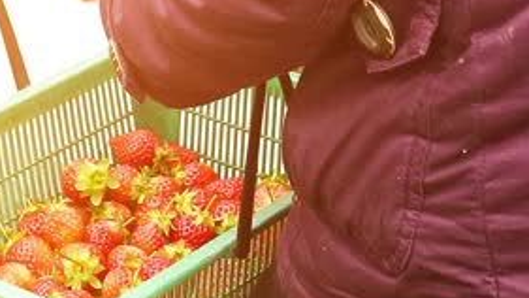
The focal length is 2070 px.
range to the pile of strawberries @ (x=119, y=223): 60 inches
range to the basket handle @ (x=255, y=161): 48 inches
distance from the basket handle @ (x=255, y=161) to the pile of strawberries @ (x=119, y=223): 13 inches
